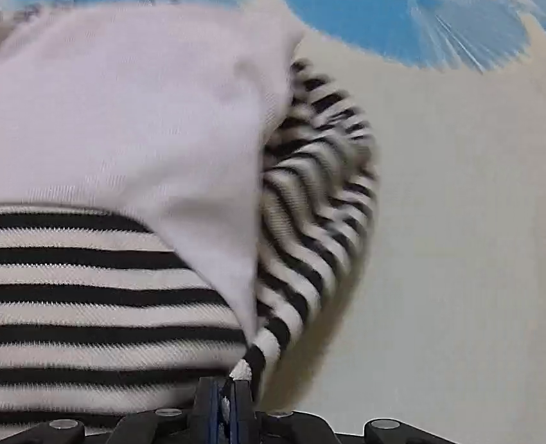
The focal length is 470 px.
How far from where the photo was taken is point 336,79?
14.88 inches

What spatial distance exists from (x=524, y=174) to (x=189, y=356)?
288 mm

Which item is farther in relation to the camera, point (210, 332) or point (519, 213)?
point (519, 213)

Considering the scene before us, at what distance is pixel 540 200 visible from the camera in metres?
0.312

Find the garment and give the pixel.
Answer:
[76,168]

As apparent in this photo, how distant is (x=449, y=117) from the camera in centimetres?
35.7

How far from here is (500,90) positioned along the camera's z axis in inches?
15.16

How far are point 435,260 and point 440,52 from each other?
0.234 m

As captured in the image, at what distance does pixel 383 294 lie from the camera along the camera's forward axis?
0.265 meters

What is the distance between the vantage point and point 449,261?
27.9cm

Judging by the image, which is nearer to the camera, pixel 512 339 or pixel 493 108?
pixel 512 339

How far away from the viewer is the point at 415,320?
0.256 m

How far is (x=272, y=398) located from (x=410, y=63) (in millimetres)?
310

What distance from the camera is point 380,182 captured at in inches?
12.37

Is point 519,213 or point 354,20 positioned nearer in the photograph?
point 519,213

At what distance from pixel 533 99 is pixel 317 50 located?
7.89 inches

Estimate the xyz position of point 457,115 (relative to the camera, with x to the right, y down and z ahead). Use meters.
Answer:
(0.147, -0.086, 0.359)

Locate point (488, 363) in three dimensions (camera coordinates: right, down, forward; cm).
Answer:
(12.1, 7.4, 24.1)

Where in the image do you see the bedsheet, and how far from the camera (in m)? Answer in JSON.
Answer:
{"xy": [519, 232], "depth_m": 0.294}
